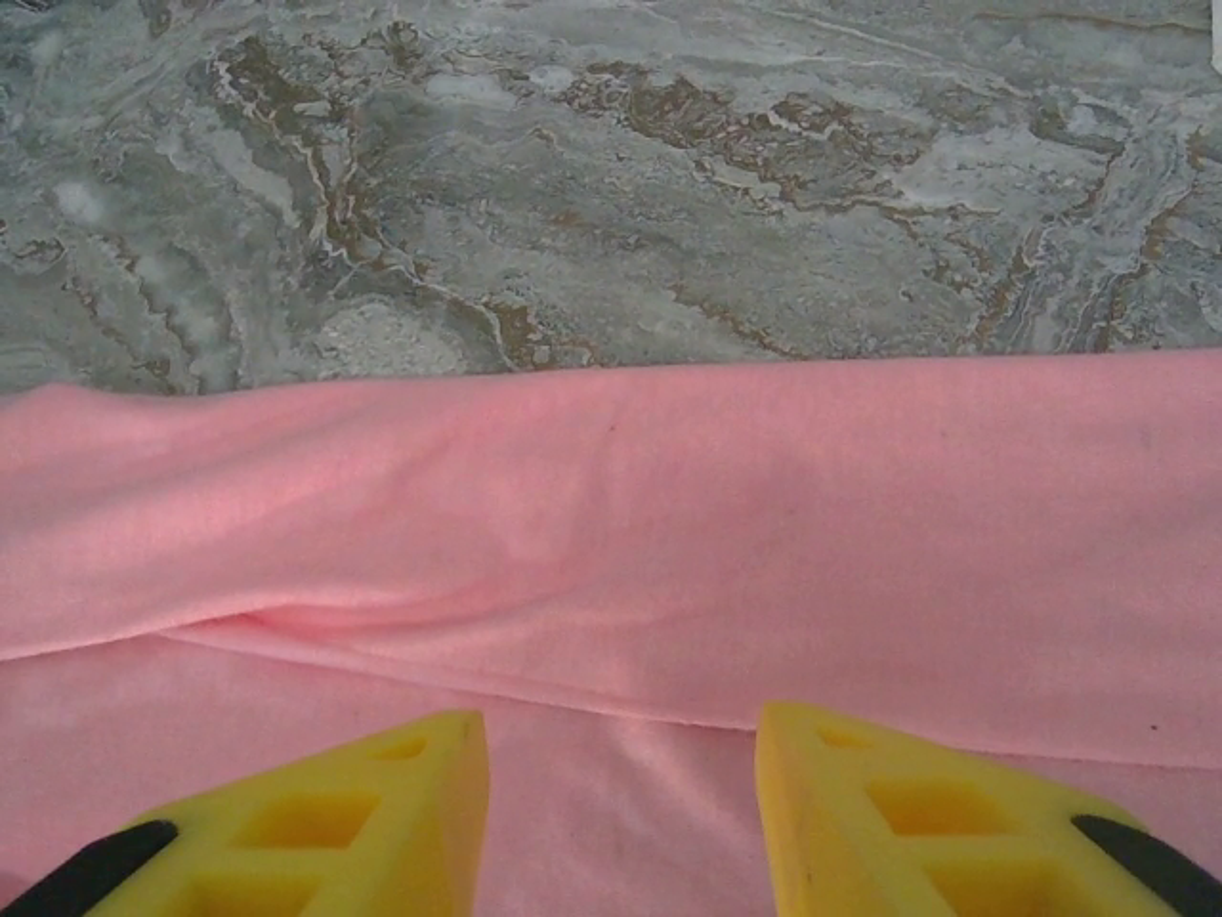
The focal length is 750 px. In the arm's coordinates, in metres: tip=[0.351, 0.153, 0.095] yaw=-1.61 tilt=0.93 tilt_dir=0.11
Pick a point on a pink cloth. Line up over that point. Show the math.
Pink cloth: at (961, 553)
Where the gripper would land: (688, 781)
Offset right in the image ≈ 0.065 m
Offset up in the image ≈ 0.046 m
Image right, in the arm's axes = (cos(yaw), sin(yaw)) = (cos(-1.61), sin(-1.61)) = (-0.039, -0.999)
Image up, in the arm's axes = (-sin(yaw), cos(yaw)) = (0.999, -0.039)
Move = offset right × image right + offset up × image up = 0.065 × (-0.039, -0.999) + 0.046 × (0.999, -0.039) = (0.043, -0.067) m
New position = tip + move = (0.351, 0.153) + (0.043, -0.067) = (0.394, 0.086) m
Distance to move = √(0.043² + (-0.067)²) = 0.080 m
Lined up before the move (within 0.02 m)? 0.080 ≥ 0.02, so no
